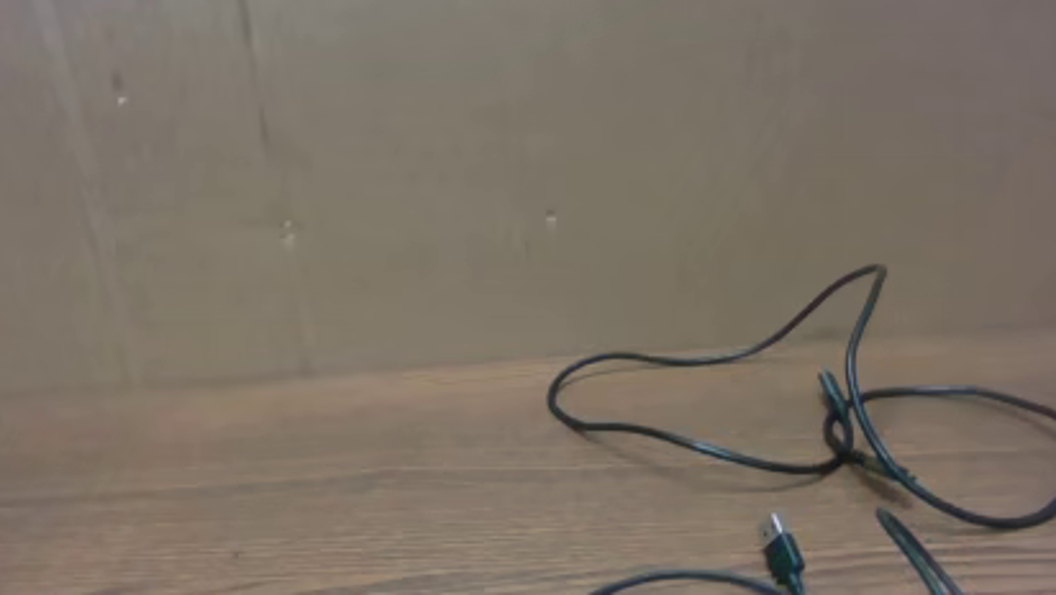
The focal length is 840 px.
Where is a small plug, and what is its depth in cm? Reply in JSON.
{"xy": [783, 557], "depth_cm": 37.6}
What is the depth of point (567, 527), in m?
0.433
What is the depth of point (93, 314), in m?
0.643
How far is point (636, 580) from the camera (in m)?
0.388
